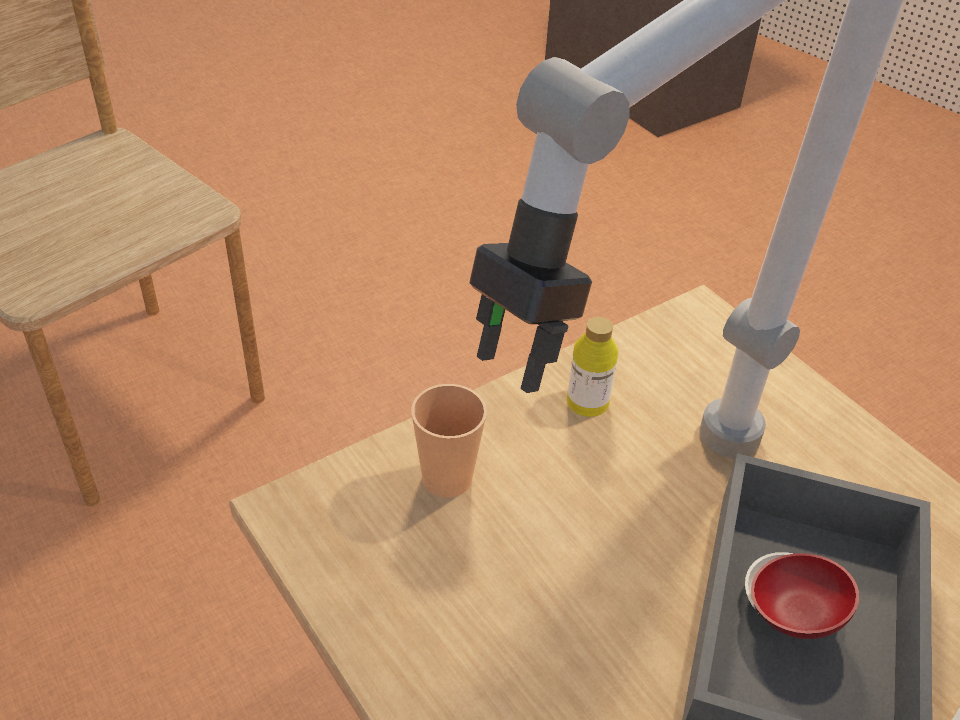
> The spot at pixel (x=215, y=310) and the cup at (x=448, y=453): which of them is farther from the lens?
the spot at pixel (x=215, y=310)
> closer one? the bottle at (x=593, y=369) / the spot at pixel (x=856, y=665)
the spot at pixel (x=856, y=665)
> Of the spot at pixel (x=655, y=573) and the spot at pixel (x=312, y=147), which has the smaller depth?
the spot at pixel (x=655, y=573)
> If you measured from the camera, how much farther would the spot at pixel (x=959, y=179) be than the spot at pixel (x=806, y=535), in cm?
170.0 cm
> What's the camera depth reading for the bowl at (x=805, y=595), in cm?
102.5 cm
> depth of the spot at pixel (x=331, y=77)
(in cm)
308.8 cm
